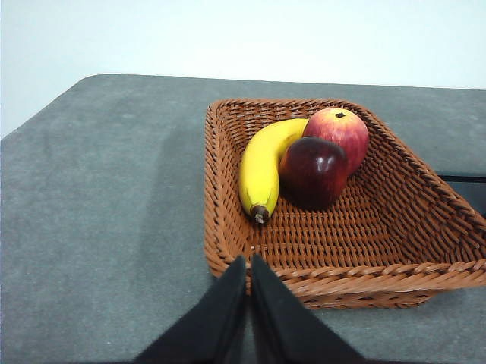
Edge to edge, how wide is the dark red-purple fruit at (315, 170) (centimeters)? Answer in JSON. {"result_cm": 5.9}
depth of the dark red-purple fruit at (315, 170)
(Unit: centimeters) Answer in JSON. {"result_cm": 29.8}
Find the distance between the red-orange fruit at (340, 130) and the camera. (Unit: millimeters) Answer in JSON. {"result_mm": 337}
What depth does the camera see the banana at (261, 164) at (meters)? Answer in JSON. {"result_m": 0.319}
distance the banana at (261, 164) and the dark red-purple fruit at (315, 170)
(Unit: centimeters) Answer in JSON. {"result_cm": 5.1}
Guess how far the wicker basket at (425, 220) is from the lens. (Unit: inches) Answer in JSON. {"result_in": 10.9}
